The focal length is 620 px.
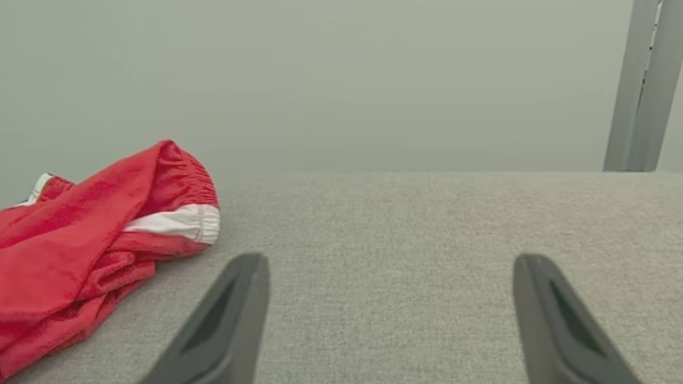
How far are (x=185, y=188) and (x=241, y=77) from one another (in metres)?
0.423

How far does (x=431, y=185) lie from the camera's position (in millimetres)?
475

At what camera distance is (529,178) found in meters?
0.491

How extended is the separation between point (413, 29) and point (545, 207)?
38.0 cm

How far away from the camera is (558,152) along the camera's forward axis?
31.65 inches

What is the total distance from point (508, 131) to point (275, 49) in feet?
1.022

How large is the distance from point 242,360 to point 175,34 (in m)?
0.729

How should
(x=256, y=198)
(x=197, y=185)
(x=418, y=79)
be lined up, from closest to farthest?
(x=197, y=185) → (x=256, y=198) → (x=418, y=79)

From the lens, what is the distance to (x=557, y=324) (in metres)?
0.087

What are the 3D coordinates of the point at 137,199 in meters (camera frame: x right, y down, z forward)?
(-0.118, 0.005, 0.361)

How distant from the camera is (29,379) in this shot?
0.966 feet

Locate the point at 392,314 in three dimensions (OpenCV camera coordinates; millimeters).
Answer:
(27, 65, 321)

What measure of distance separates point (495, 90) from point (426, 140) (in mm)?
106

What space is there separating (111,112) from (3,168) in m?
0.179

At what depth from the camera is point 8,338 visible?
281mm

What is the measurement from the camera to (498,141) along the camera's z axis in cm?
80.0

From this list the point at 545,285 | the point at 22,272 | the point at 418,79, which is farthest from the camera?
the point at 418,79

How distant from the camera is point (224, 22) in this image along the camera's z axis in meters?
0.750

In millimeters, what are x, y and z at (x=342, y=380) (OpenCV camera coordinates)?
(0, 88, 279)

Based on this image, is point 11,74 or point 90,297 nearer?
point 90,297

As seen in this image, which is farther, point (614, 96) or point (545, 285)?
point (614, 96)

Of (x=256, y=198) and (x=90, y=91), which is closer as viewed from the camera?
(x=256, y=198)

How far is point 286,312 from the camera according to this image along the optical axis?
0.327 meters
